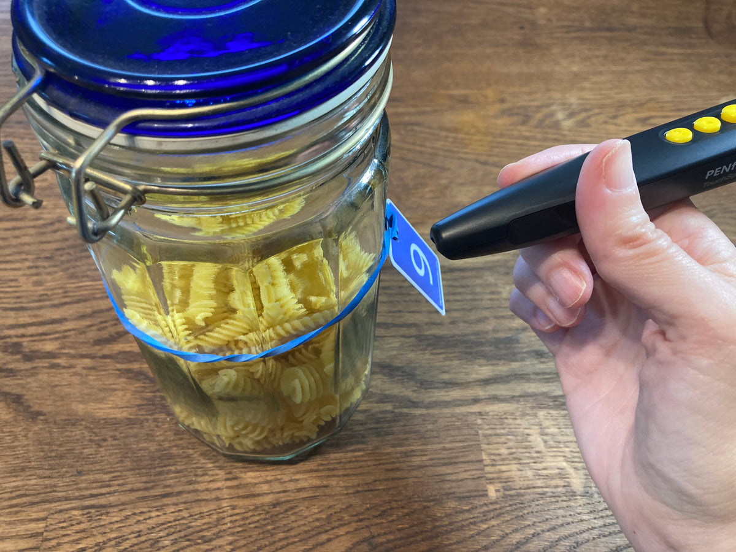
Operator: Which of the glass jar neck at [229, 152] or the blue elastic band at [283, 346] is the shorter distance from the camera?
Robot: the glass jar neck
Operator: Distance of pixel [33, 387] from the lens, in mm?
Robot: 378 mm
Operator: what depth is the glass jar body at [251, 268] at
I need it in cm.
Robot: 29.3 cm
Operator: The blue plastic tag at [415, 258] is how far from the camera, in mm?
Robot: 352 mm
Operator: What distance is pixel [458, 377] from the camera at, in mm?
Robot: 387 mm
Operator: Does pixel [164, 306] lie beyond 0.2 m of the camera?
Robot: yes
